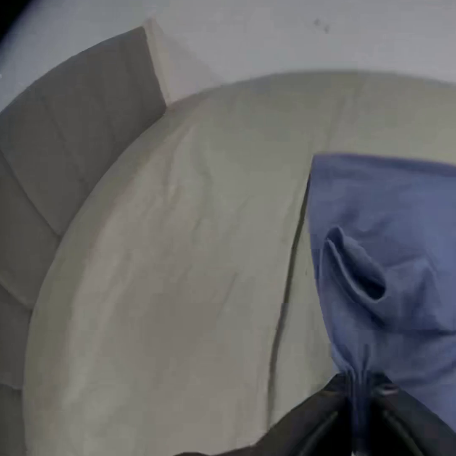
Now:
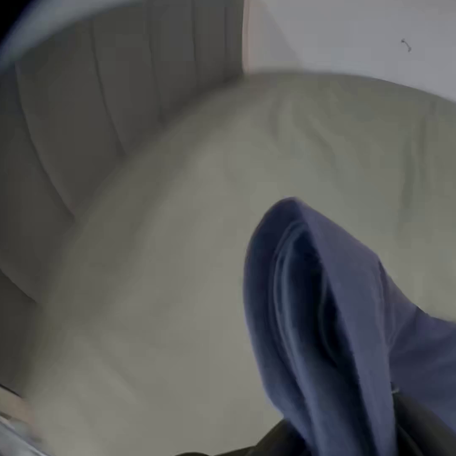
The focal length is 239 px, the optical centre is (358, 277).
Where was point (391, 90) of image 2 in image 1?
[311, 81]
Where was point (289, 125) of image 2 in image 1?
[183, 157]
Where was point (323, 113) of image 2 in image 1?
[221, 130]
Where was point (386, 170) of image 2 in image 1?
[265, 188]
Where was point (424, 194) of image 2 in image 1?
[306, 210]
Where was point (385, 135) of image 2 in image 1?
[279, 140]
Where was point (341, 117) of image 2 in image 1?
[239, 130]
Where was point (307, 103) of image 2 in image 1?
[210, 122]
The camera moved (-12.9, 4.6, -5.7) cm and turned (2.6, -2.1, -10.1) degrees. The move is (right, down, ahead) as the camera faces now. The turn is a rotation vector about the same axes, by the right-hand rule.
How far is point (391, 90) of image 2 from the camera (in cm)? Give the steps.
Match in image 1: (311, 81)
Lens distortion: too large to triangulate
Depth: about 64.1 cm
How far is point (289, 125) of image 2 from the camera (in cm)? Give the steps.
Match in image 1: (183, 157)
Lens distortion: too large to triangulate
Depth: about 40.4 cm
